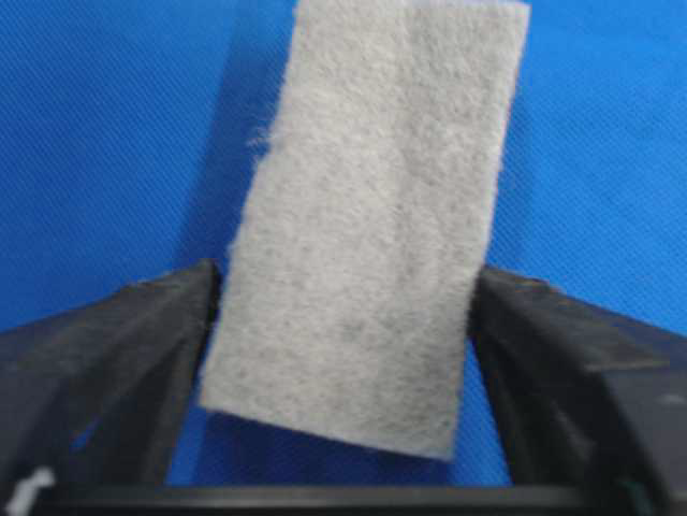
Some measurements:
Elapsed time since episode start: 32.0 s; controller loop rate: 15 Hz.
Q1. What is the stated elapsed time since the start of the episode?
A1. The stated elapsed time since the start of the episode is 32.0 s.

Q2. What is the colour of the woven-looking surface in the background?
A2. The surface in the background is blue.

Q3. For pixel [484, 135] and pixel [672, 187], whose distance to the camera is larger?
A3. Pixel [672, 187]

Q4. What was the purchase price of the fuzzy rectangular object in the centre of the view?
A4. The price of the fuzzy rectangular object cannot be determined from the photograph.

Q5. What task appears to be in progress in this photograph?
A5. The gripper appears to be grasping, or preparing to grasp, a soft, fuzzy rectangular object located between its jaws.

